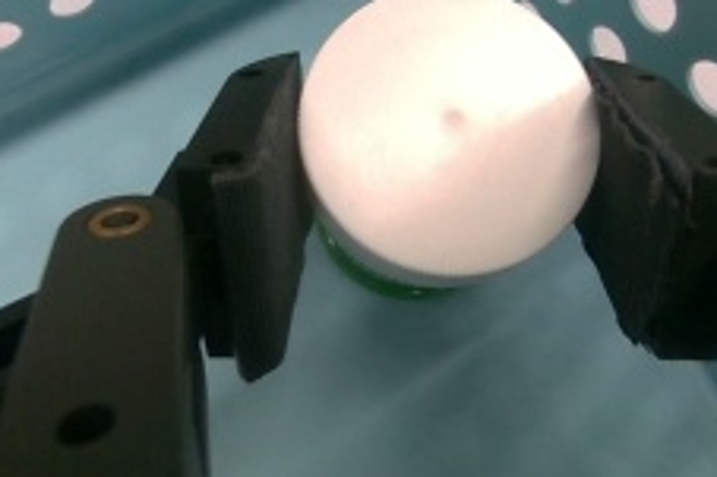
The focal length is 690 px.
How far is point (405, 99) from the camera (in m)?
0.084
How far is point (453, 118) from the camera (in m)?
0.084
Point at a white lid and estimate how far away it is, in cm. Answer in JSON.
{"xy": [446, 108], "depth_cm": 8.4}
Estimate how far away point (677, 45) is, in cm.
10.1
